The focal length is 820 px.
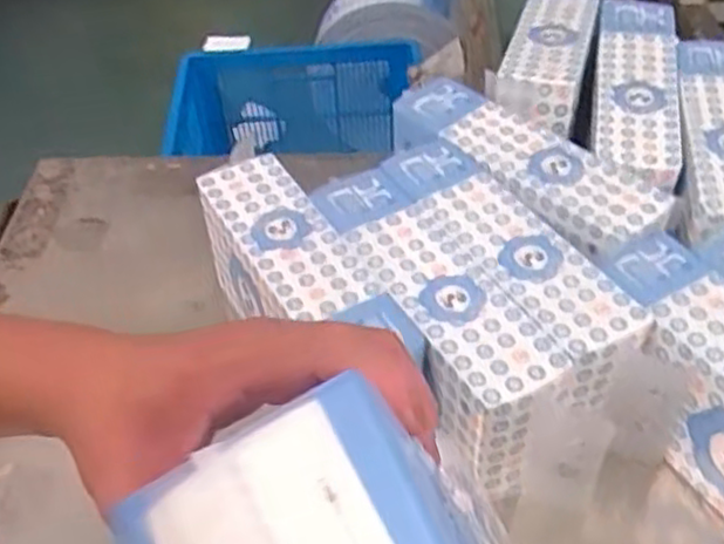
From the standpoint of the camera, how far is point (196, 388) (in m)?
0.28

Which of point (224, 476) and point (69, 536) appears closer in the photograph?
point (224, 476)

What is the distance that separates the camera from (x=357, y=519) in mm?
212

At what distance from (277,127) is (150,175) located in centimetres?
98.6

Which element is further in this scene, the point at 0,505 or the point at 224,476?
the point at 0,505

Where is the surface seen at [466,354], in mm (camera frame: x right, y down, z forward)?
(88, 69, 682)

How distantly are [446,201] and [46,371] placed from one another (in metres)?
0.54

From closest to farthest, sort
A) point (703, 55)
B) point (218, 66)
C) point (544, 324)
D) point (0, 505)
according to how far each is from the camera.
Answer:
point (544, 324) < point (0, 505) < point (703, 55) < point (218, 66)

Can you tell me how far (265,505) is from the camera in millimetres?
214

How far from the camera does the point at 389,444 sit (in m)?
0.22

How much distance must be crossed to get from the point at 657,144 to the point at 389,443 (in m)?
0.74

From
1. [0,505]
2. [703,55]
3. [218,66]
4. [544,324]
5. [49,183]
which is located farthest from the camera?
[218,66]

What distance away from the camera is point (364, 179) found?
2.736 ft

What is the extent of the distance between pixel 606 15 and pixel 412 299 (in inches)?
20.86

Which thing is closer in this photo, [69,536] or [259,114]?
[69,536]

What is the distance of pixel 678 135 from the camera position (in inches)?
34.71

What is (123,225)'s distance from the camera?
3.483ft

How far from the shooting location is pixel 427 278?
74.5 centimetres

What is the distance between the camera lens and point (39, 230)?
105.1cm

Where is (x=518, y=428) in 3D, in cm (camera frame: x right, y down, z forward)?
(13.0, 13.0, 67.2)

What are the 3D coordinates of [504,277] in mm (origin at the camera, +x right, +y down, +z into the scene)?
(129, 5, 741)

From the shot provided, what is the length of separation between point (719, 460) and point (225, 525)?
60.0cm

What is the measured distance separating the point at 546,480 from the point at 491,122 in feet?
1.28
